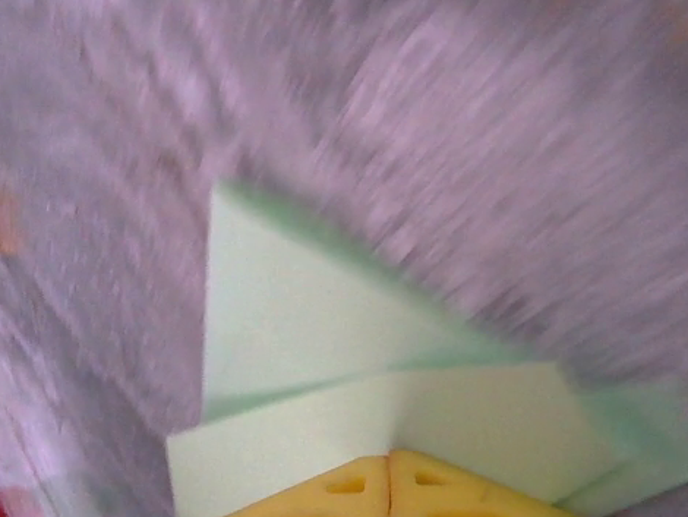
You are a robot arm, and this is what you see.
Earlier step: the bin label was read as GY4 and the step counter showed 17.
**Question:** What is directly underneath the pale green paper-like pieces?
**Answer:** A greyish-purple, textured surface.

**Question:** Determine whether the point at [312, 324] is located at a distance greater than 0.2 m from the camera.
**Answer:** no

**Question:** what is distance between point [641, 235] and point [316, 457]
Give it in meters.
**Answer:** 0.072 m

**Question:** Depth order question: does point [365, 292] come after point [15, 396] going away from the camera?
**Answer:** no

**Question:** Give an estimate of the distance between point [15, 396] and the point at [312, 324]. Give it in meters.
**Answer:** 0.257 m

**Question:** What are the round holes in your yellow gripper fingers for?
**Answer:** The visible holes aren't round; they're roughly triangular.

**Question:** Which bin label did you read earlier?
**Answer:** GY4

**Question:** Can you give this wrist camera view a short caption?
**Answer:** Gripper close to pale green sheets

